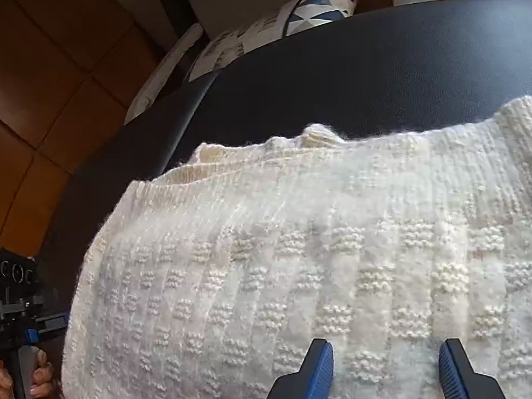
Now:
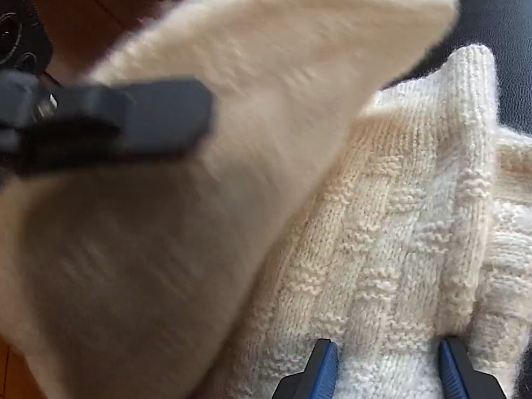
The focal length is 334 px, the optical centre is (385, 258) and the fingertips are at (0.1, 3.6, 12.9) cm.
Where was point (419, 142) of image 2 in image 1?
[515, 207]
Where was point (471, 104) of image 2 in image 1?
out of view
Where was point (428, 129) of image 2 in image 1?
[520, 195]
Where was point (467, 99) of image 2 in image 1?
out of view
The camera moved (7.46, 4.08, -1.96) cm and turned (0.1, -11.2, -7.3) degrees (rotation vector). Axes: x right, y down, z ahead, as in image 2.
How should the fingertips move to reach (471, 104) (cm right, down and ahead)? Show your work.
Match in image 1: out of view, so can't triangulate
Depth ≈ 13.7 cm
Right of the camera ≈ 3.9 cm
Down from the camera ≈ -7.0 cm
From the fingertips = (right, down, depth) - fingertips = (3.9, -7.0, 13.7) - (0.1, 3.6, 12.9) = (3.8, -10.6, 0.8) cm
Is that point where the fingertips would close? no
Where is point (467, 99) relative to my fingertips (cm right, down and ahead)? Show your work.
Match in image 1: out of view, so can't triangulate
Depth ≈ 13.7 cm
Right of the camera ≈ 3.7 cm
Down from the camera ≈ -7.3 cm
From the fingertips = (right, down, depth) - fingertips = (3.7, -7.3, 13.7) - (0.1, 3.6, 12.9) = (3.6, -10.9, 0.8) cm
Is that point where the fingertips would close? no
